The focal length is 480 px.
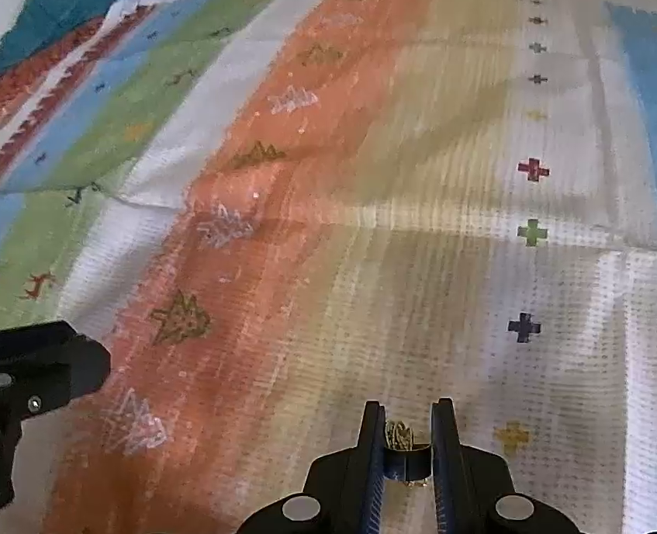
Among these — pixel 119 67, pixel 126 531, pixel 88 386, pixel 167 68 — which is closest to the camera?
pixel 88 386

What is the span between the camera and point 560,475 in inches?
6.77

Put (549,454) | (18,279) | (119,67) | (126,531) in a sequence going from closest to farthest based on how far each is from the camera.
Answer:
1. (549,454)
2. (126,531)
3. (18,279)
4. (119,67)

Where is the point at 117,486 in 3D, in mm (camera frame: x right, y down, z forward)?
(-115, 109, 213)

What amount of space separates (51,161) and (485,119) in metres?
0.399

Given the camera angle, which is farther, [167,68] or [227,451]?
[167,68]

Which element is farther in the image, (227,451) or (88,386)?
(227,451)

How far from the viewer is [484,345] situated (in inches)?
8.66

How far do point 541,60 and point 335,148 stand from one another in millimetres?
197

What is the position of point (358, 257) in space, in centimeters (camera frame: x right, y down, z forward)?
(1.7, -0.5, 26.7)

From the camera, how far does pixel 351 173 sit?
30.5 centimetres

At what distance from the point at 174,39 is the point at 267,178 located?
1.039 feet

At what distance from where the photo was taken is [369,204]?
0.284m

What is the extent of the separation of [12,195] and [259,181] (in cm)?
28.0

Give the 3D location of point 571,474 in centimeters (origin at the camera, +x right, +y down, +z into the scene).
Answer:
(10.1, 8.9, 17.0)

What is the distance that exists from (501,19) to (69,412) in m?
0.481

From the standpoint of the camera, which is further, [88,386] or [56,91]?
[56,91]

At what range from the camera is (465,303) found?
234 millimetres

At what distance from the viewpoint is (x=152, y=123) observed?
0.395 meters

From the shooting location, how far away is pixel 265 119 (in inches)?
14.23

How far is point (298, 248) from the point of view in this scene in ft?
0.922

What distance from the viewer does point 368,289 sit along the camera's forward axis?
25.3 cm

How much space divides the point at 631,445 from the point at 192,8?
0.662 metres
